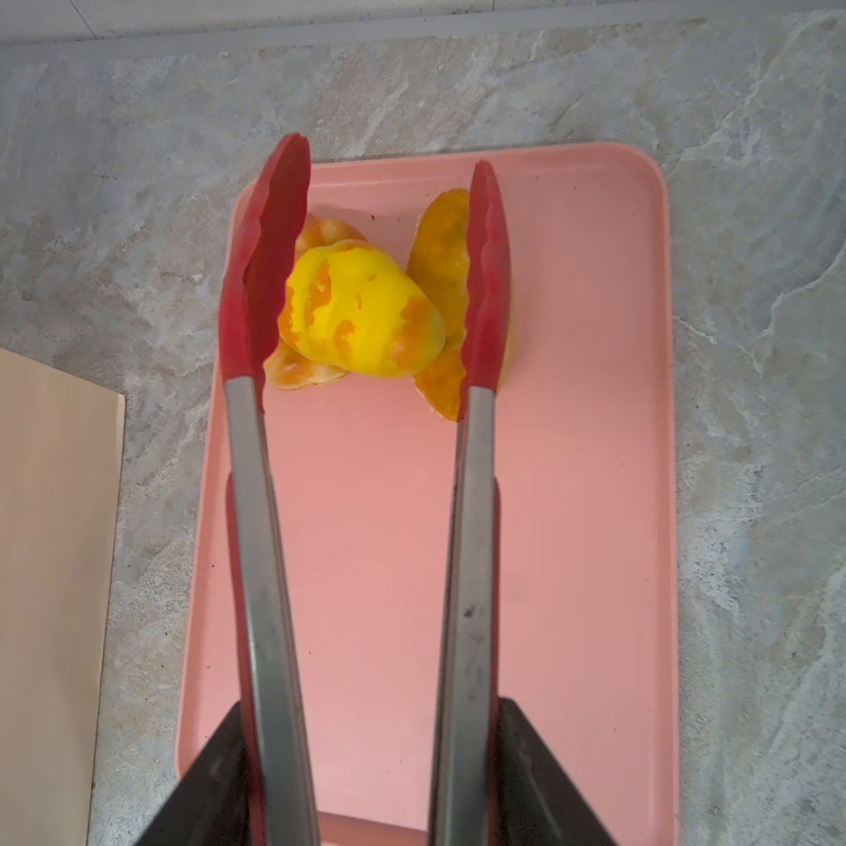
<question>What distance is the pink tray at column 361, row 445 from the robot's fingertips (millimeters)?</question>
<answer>Distance is 206 millimeters.</answer>
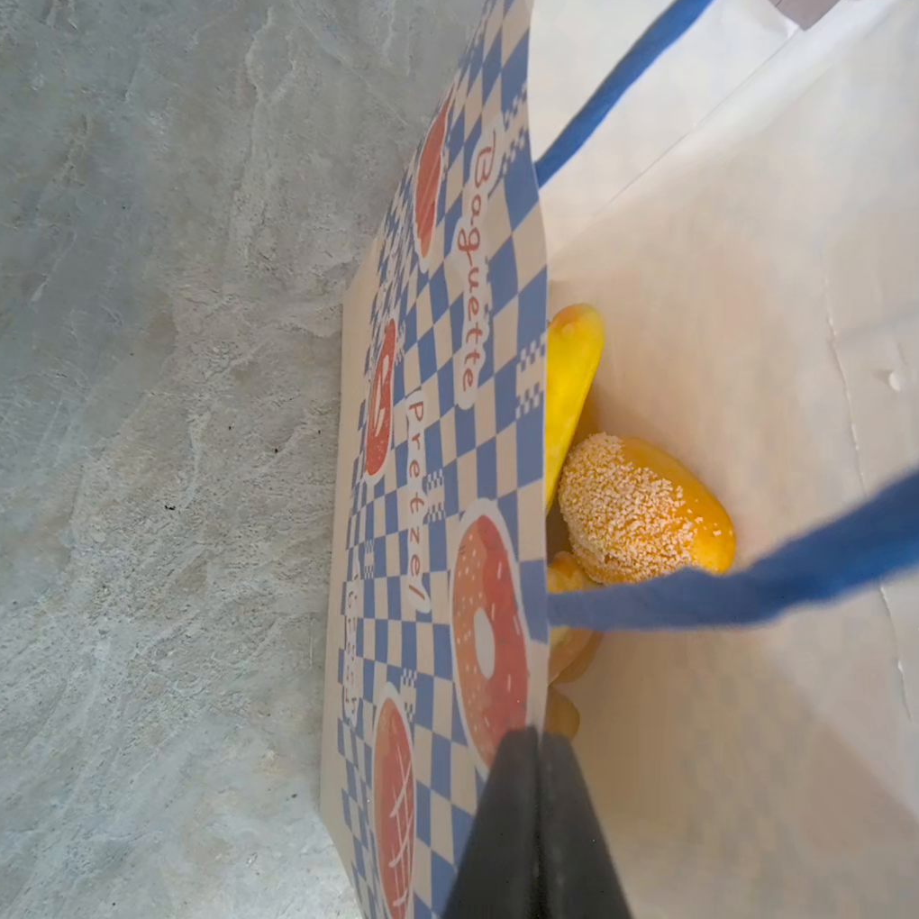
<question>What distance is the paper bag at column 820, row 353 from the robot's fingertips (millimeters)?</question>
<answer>Distance is 195 millimeters.</answer>
